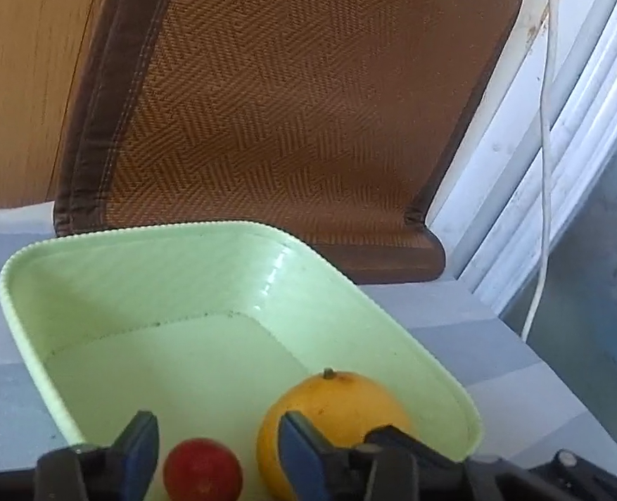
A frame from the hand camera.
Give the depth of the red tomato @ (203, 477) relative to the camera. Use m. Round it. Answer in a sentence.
The camera's distance to the red tomato @ (203, 477) comes out to 0.16 meters.

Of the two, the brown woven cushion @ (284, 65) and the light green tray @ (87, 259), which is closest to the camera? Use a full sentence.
Between the light green tray @ (87, 259) and the brown woven cushion @ (284, 65), the nearer to the camera turns out to be the light green tray.

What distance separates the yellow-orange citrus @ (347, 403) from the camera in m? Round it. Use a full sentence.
Along the camera's viewing axis, the yellow-orange citrus @ (347, 403) is 0.18 meters out.

